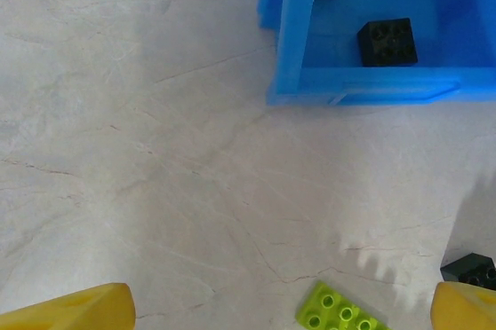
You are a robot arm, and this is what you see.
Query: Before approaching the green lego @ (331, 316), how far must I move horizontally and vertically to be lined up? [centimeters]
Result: 3.5 centimeters right, 12.0 centimeters down.
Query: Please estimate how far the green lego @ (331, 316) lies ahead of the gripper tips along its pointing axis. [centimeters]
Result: 10.1 centimeters.
